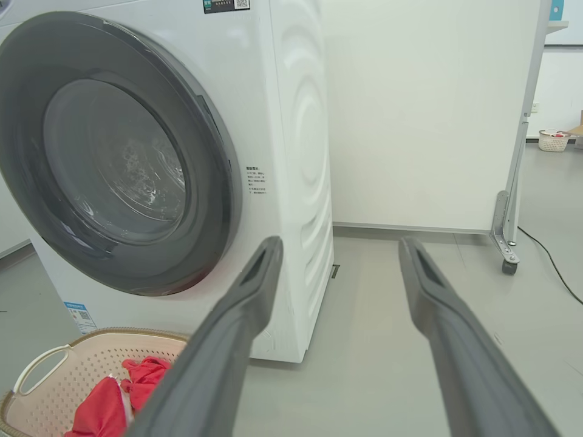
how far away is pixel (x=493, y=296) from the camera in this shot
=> I'd estimate 808 mm.
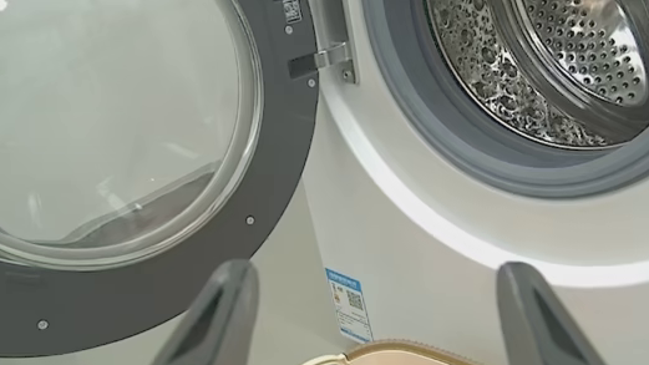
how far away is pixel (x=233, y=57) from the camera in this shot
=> I'd estimate 511 mm.
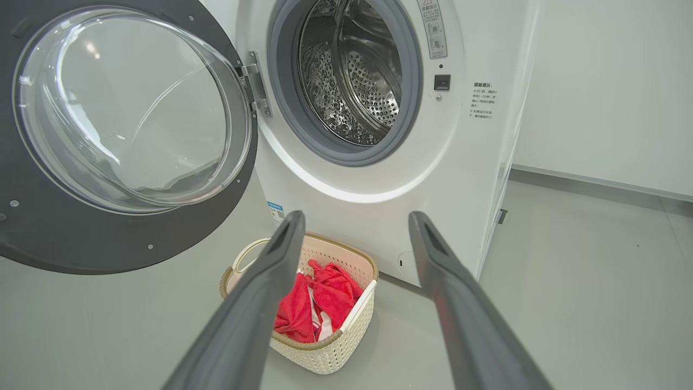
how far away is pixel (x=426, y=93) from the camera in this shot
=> I'd estimate 392 mm.
